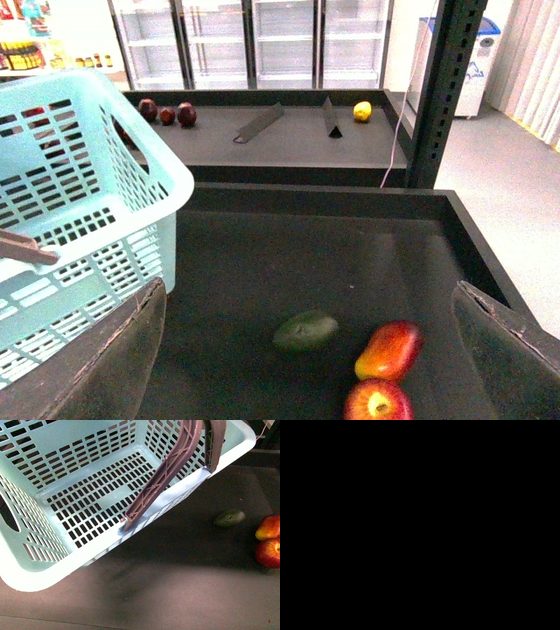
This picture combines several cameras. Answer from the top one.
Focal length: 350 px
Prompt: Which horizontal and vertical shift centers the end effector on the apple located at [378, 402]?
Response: Right by 104 mm / down by 315 mm

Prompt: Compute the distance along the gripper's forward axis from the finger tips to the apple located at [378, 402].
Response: 160 mm

